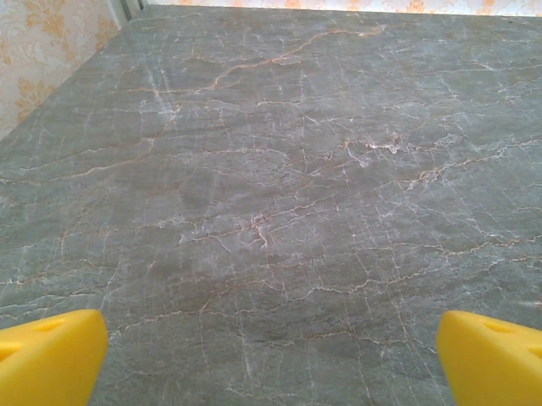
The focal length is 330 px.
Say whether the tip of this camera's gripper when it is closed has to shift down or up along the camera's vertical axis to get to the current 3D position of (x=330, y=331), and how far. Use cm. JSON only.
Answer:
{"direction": "down", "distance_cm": 2.5}

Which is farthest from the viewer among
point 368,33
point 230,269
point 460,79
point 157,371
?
point 368,33

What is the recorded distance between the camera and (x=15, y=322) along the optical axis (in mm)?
168

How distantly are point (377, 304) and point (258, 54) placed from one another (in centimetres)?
25.6

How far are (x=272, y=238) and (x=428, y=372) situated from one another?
97mm

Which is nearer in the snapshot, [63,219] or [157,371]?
[157,371]

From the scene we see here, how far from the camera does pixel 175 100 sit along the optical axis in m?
0.280

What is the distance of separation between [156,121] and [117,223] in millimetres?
99

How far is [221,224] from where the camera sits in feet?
0.648

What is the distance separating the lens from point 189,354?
15.3 cm

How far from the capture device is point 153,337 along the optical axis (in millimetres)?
159

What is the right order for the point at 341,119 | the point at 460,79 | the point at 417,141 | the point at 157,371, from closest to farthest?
the point at 157,371 < the point at 417,141 < the point at 341,119 < the point at 460,79

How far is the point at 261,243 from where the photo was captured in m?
0.188

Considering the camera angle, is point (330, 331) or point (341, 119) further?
point (341, 119)

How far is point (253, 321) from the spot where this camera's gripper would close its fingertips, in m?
0.071

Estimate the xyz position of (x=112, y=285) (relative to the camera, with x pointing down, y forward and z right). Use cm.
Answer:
(4.4, 17.8, -8.3)

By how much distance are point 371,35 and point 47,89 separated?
342 mm

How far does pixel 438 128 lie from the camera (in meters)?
0.236

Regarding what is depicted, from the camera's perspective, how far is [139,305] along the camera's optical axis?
169 millimetres

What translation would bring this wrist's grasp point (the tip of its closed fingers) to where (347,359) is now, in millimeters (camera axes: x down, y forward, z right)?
(35, 53, 35)

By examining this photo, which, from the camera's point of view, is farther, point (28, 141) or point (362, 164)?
point (28, 141)

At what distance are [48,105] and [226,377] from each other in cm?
27.9

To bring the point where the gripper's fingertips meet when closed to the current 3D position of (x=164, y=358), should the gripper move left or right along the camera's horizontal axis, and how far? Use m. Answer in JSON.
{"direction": "left", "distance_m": 0.048}

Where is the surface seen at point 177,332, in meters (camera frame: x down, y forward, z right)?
(0.062, 0.160, -0.043)

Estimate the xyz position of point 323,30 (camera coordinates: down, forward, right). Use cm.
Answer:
(-17.9, 34.1, 5.9)

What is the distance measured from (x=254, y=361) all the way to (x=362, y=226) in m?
0.093

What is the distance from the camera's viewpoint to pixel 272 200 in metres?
0.206
